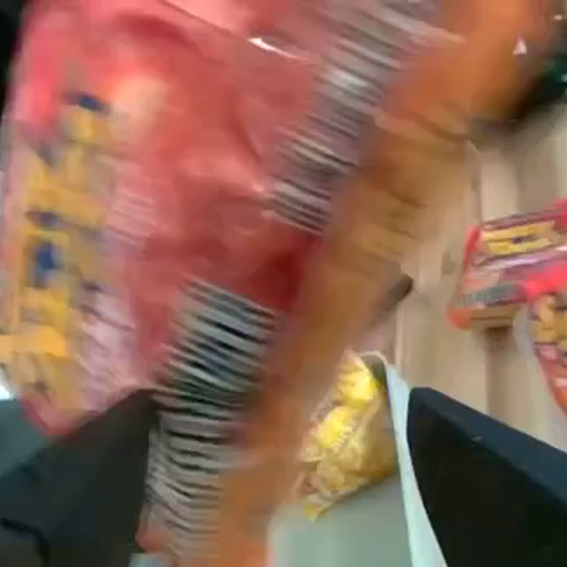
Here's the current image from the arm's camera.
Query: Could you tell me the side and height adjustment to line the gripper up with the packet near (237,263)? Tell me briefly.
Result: That's 0.9 cm to the left and 2.8 cm up.
